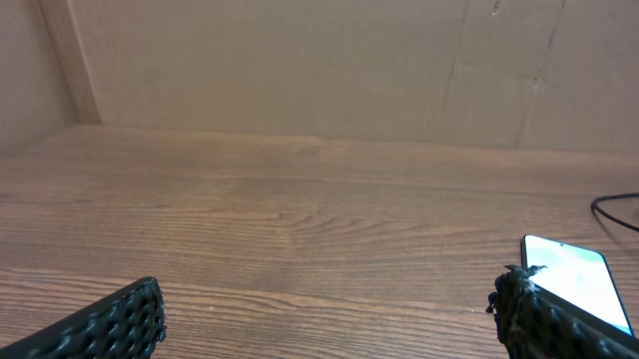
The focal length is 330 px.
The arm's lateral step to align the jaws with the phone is 25 centimeters right.
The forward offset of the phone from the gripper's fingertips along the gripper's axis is 17 centimeters.
